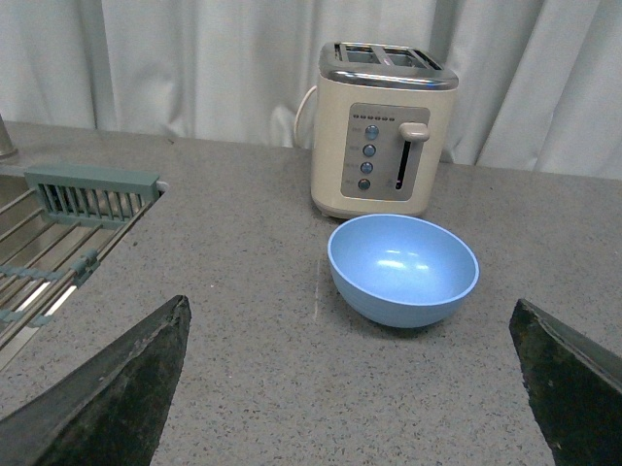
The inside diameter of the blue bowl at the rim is 13.6 cm.
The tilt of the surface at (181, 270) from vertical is 90 degrees.
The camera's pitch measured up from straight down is 58 degrees.
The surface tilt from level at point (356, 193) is 87 degrees.
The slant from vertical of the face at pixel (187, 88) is 2 degrees.
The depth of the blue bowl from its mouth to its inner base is 5.2 cm.
